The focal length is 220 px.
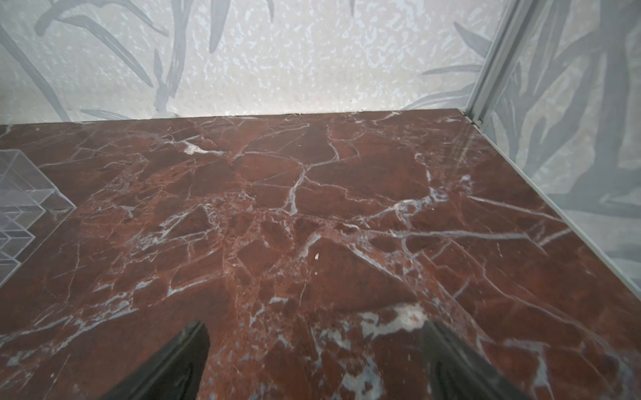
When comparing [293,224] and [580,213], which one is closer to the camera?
[293,224]

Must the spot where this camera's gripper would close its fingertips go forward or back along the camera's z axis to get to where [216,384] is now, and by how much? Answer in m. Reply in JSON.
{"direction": "forward", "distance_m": 0.053}

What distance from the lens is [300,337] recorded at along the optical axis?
0.17 metres

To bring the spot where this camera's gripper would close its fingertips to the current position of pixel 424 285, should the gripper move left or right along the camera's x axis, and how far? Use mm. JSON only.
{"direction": "right", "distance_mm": 92}

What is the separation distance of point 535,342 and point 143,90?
0.62m

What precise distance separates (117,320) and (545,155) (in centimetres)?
52.3

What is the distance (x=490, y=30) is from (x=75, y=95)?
0.75m

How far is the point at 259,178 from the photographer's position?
0.951 feet

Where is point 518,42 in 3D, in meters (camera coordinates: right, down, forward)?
(0.313, -0.225, 0.341)

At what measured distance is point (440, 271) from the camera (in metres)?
0.20

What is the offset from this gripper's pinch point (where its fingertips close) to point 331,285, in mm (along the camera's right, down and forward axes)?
(15, 15, 96)

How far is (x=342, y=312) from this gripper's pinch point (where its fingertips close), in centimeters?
8.9

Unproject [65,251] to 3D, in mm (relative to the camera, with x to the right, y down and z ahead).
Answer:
(-247, 47, 224)

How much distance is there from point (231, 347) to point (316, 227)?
11.9cm

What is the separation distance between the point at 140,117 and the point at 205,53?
0.20 meters

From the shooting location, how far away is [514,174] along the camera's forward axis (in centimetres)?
27.5

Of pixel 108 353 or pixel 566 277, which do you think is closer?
pixel 108 353

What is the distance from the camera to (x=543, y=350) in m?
0.15

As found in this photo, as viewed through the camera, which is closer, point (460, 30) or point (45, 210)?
point (45, 210)

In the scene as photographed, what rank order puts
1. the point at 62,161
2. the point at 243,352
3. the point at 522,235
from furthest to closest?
the point at 62,161 > the point at 522,235 > the point at 243,352

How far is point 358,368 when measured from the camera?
0.15 m

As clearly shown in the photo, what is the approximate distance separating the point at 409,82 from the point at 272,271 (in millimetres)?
399

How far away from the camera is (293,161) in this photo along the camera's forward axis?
1.019 ft

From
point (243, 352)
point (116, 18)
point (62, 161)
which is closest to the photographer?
point (243, 352)

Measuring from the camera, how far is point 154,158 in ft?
1.09

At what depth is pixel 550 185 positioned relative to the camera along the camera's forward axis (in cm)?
31.0

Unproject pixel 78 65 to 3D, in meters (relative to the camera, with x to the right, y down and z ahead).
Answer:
(-0.417, -0.226, 0.401)
